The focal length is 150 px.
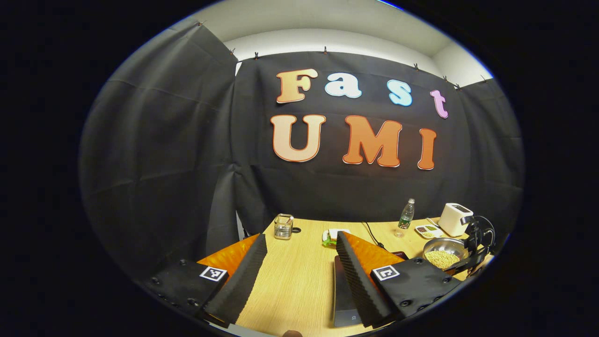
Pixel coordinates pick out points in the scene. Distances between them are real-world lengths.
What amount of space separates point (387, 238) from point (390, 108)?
85.5 cm

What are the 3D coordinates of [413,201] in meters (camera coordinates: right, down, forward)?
(0.543, 0.167, 0.541)

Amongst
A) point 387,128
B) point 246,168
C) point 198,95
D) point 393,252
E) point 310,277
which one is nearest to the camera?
point 310,277

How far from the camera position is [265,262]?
0.426 meters

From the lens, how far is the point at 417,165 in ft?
2.438

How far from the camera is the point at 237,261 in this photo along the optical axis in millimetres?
83

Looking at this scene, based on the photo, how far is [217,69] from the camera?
659 millimetres

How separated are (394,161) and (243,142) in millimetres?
991

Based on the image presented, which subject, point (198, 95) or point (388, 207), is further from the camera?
point (388, 207)

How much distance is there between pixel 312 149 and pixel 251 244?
0.799m

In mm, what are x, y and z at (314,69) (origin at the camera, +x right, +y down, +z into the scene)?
(106, -825, 829)

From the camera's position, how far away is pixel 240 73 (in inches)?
35.61

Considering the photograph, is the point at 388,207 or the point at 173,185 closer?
the point at 173,185

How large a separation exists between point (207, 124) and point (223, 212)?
630 millimetres

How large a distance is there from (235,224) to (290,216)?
546mm

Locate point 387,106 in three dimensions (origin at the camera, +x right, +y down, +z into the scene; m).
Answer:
(0.563, -0.465, 0.755)

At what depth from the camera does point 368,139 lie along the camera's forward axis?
798 mm

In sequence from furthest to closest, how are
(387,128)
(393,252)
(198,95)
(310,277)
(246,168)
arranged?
1. (246,168)
2. (387,128)
3. (198,95)
4. (393,252)
5. (310,277)

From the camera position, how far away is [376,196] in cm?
81.5

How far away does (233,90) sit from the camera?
0.914 meters

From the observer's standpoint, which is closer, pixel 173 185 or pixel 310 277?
pixel 310 277

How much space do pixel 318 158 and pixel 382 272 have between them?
0.827m

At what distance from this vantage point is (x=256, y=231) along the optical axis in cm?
104.8
